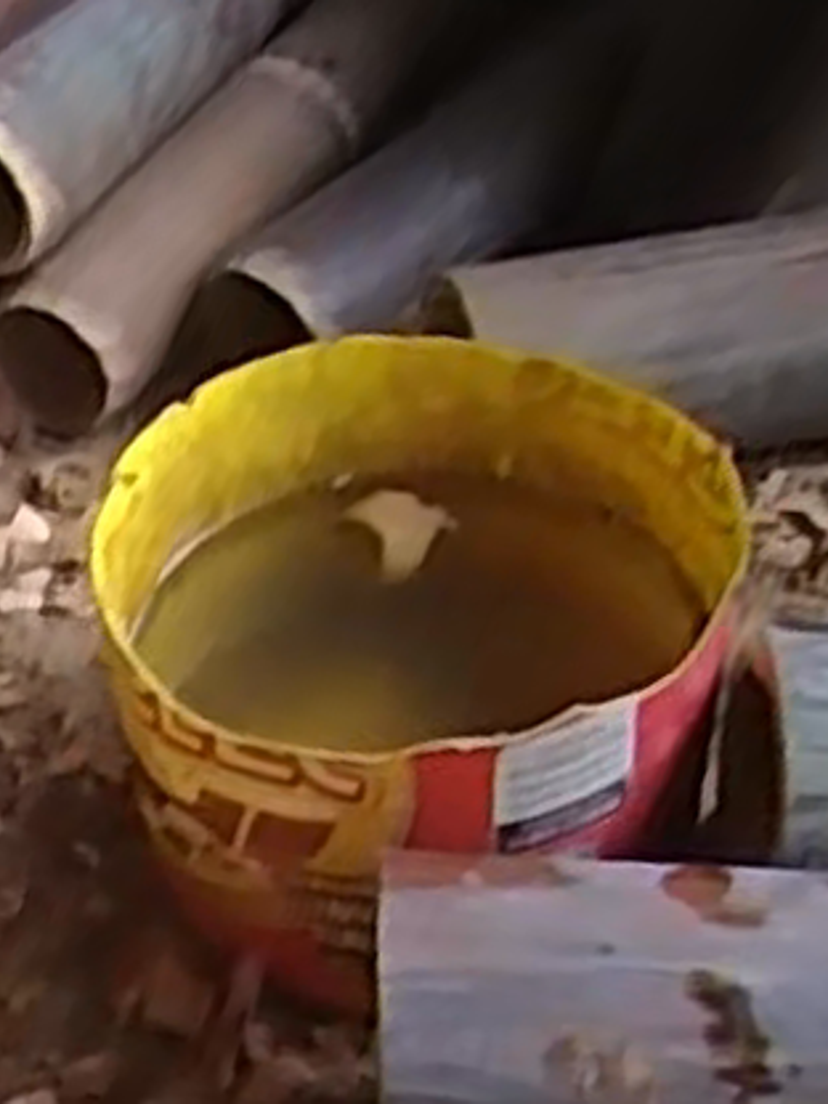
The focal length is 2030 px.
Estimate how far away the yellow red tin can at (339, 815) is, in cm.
52.1
